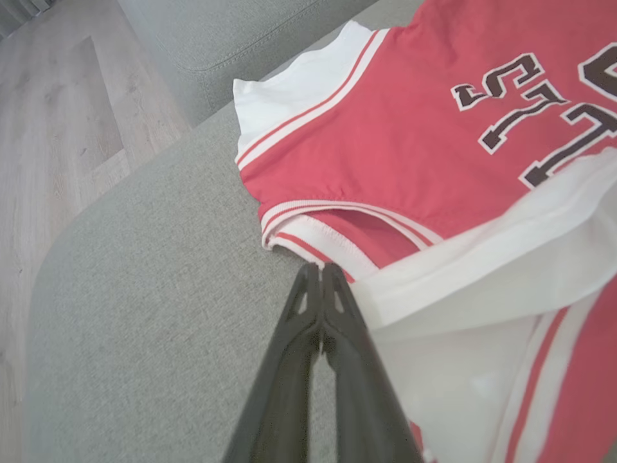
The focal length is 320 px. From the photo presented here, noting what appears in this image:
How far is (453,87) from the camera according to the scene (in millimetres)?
199

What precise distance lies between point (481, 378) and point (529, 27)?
0.23 metres

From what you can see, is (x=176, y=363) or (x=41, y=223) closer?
(x=176, y=363)

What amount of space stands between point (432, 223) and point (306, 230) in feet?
0.22

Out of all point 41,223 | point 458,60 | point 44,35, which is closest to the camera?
point 458,60

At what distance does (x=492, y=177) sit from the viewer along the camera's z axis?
161mm

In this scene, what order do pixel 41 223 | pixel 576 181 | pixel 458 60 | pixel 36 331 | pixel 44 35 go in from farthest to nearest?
pixel 44 35 → pixel 41 223 → pixel 36 331 → pixel 458 60 → pixel 576 181

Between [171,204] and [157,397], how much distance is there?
14.4 cm

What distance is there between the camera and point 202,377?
175 mm

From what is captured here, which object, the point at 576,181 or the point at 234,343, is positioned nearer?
the point at 576,181

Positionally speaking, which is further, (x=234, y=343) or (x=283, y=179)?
(x=283, y=179)

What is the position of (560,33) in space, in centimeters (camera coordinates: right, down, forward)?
(16.1, -12.7, 19.3)

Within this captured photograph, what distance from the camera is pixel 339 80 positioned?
25.1 centimetres

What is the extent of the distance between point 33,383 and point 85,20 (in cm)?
245.3

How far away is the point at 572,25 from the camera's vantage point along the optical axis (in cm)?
19.3

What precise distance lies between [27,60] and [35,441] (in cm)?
257.8

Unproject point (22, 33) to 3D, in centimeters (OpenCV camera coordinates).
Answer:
(-212.4, -147.0, 233.3)

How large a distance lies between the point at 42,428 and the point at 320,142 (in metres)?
0.28

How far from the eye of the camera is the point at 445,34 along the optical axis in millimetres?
220

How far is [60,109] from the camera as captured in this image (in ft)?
4.49

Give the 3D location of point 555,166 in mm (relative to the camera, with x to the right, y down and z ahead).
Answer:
(126, -33, 154)

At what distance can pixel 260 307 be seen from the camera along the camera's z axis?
0.18 m

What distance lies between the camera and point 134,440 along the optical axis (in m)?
0.17
